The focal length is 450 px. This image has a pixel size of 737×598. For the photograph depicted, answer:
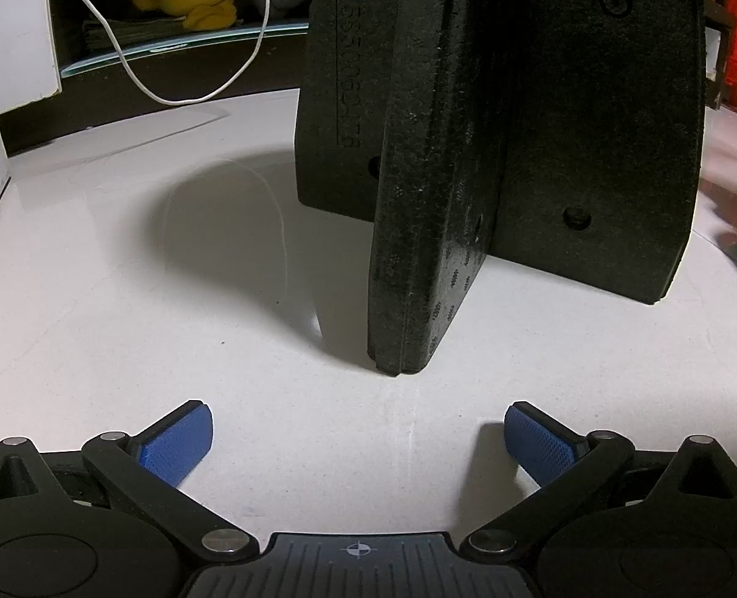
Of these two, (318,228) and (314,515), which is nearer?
(314,515)

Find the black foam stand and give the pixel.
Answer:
[482,144]

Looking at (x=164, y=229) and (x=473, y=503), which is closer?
(x=473, y=503)

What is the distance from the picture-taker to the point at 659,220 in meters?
0.190

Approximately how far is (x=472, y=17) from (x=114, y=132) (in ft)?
1.576

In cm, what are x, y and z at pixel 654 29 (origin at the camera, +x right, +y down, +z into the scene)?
(12.4, -11.7, 14.3)

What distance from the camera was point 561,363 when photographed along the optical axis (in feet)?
0.605

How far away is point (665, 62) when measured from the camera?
0.149 metres

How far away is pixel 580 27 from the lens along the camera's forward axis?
0.159 m

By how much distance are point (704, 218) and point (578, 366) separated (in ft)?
0.827

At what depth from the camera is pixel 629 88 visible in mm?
164

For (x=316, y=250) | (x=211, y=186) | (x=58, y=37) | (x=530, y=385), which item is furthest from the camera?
(x=58, y=37)

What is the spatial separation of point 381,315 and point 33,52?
1.689 ft

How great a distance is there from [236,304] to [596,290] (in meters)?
0.187

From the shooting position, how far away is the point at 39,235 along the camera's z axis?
0.265 metres

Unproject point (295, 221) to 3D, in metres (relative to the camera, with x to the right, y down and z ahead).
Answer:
(-0.045, -0.047, 0.275)

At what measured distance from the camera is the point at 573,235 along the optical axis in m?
0.218

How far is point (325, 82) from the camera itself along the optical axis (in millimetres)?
232
